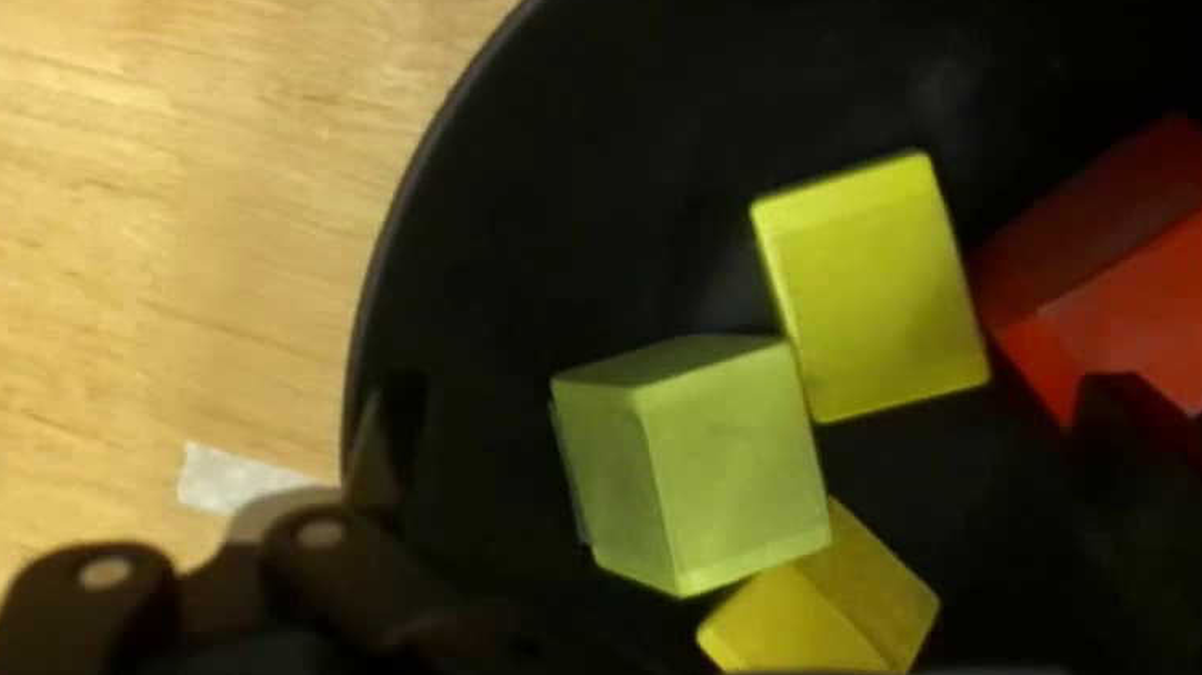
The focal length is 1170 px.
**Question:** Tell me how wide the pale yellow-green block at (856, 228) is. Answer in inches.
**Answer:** 1.1 in

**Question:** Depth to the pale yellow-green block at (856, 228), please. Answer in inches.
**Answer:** 7.1 in

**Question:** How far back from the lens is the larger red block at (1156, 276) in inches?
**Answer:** 6.2 in

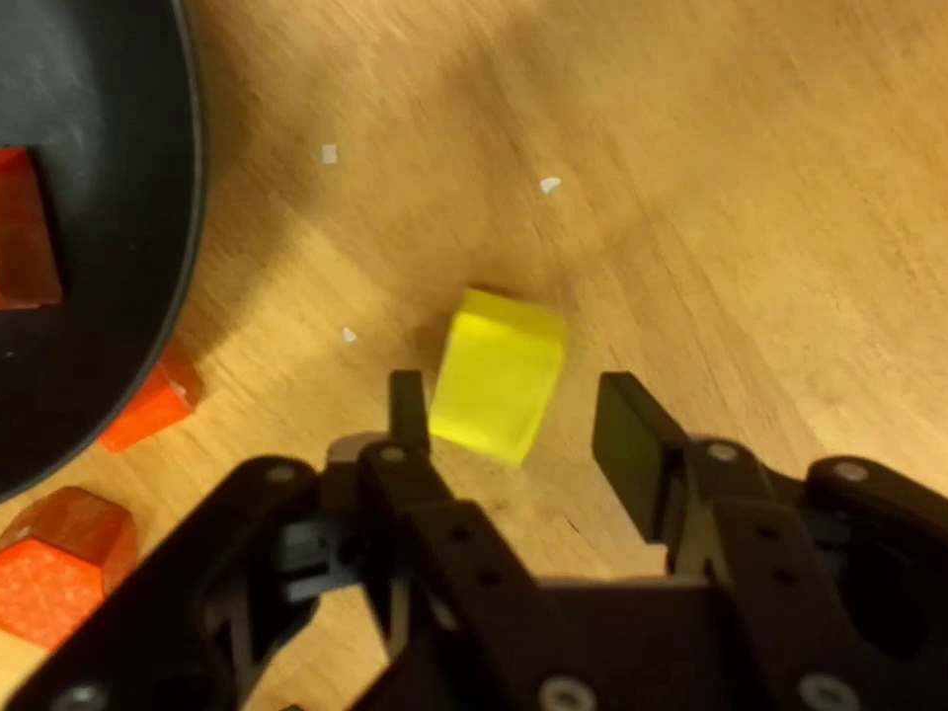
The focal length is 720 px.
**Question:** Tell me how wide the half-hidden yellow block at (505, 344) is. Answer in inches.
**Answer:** 1.1 in

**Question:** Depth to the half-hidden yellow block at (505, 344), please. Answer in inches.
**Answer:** 6.8 in

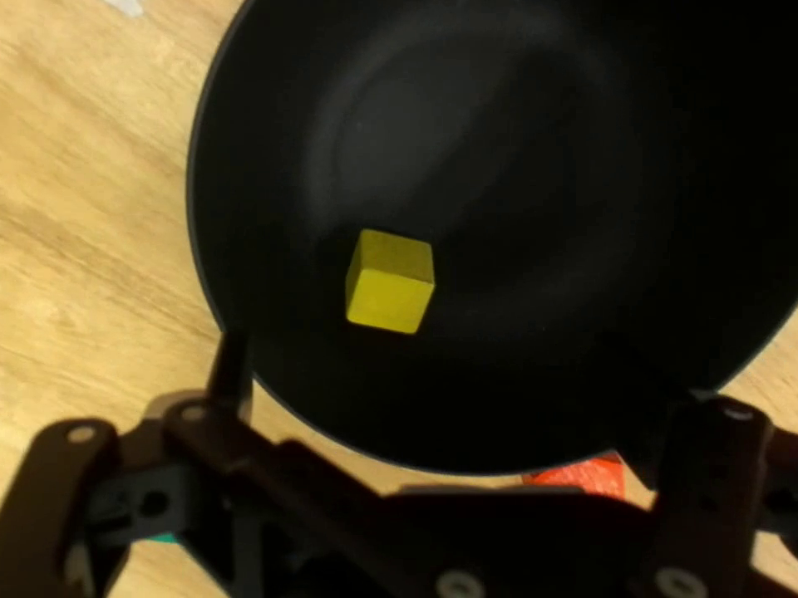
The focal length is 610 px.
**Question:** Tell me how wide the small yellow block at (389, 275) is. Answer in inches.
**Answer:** 1.2 in

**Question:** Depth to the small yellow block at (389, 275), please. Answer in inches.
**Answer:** 8.3 in

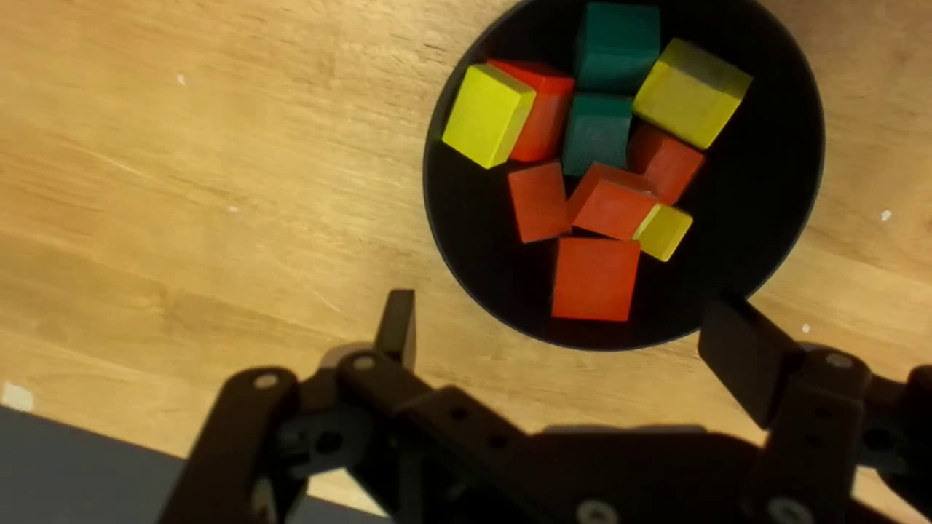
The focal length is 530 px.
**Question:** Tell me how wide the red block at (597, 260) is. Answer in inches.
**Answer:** 1.6 in

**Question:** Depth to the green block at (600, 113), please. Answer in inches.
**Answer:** 9.6 in

